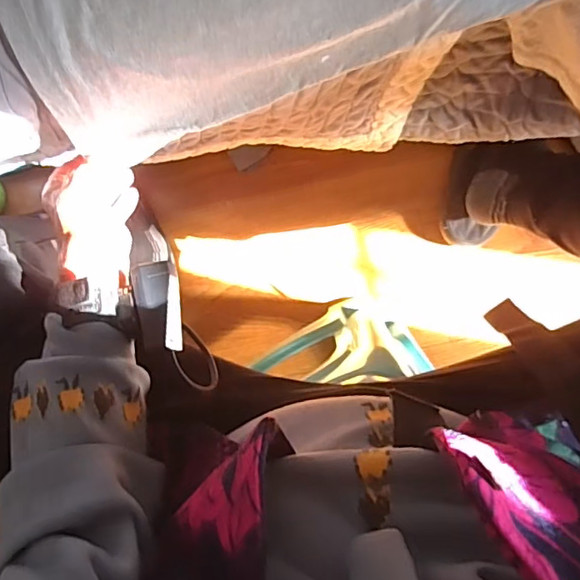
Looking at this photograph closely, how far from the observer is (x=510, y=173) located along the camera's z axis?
689 mm

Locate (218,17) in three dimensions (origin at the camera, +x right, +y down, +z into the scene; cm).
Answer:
(-5.8, -21.5, 40.8)

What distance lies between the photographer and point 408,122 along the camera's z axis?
0.684 m

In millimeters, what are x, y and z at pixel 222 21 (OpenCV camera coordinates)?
(-55, -213, 409)

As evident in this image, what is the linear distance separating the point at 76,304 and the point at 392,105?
0.416 m

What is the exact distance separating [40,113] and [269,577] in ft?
1.371

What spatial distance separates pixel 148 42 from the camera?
16.21 inches

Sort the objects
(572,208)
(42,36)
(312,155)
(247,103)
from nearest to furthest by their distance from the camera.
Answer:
(42,36)
(247,103)
(572,208)
(312,155)

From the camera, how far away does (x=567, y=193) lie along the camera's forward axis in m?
0.593

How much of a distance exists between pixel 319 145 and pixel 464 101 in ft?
0.559

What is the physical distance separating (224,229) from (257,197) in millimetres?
71

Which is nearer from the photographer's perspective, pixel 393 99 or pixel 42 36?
pixel 42 36

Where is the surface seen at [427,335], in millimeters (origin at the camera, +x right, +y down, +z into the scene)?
(191, 63, 819)

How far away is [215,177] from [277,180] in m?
0.094

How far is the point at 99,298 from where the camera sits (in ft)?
1.243

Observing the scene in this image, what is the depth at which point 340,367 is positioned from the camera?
0.604 meters

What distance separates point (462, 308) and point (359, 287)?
146 mm

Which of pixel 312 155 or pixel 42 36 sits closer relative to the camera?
pixel 42 36

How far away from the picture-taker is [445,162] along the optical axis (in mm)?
762

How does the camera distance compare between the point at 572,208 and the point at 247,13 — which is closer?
the point at 247,13

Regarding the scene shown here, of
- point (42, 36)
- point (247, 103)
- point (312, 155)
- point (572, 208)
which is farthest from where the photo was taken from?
point (312, 155)

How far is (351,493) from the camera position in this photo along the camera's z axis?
0.268 m

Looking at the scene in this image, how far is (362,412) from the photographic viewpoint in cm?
36.6
